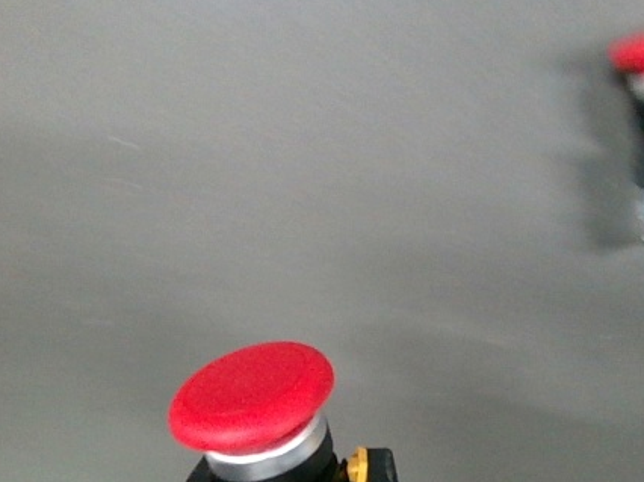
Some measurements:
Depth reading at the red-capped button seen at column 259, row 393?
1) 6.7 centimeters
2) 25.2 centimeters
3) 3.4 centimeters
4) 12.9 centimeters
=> 4)
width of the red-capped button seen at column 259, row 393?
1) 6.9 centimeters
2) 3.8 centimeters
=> 2)
